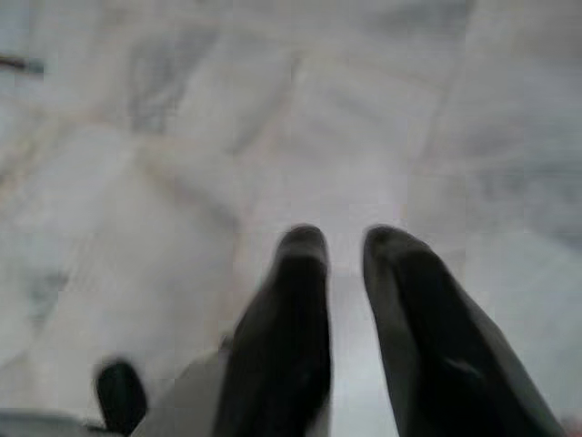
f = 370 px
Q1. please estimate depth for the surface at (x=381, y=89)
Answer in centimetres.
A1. 73.1 cm.

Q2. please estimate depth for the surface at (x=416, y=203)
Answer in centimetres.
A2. 64.2 cm.

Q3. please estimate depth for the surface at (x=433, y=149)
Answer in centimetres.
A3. 68.3 cm.

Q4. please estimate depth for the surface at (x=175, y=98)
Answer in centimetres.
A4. 75.7 cm.

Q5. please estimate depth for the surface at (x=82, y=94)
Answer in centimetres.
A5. 78.7 cm.

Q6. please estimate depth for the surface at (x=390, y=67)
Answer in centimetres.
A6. 74.3 cm.

